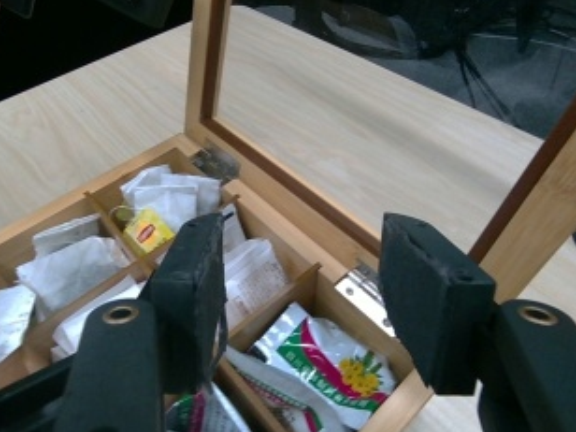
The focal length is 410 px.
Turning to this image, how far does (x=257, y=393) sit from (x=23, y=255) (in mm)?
170

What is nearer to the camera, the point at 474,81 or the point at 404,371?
the point at 404,371

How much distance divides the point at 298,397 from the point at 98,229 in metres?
0.164

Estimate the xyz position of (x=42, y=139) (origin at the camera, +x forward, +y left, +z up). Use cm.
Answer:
(40.8, 25.6, 8.0)

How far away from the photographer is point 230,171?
0.265 m

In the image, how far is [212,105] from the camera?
271 mm

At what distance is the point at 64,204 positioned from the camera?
0.812 feet

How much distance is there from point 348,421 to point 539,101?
1679mm

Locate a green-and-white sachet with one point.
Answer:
(333, 358)

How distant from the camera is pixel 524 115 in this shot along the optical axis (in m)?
1.463

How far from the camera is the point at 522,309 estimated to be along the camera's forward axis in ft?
0.224

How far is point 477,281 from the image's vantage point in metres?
0.070

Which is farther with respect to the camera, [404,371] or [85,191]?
[85,191]

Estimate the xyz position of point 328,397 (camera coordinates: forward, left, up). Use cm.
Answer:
(19.0, -1.9, -8.5)

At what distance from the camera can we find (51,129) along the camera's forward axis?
16.40 inches

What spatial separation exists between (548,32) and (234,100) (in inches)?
76.51

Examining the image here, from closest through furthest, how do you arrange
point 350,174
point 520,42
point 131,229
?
point 131,229
point 350,174
point 520,42

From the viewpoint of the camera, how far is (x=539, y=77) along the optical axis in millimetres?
1619
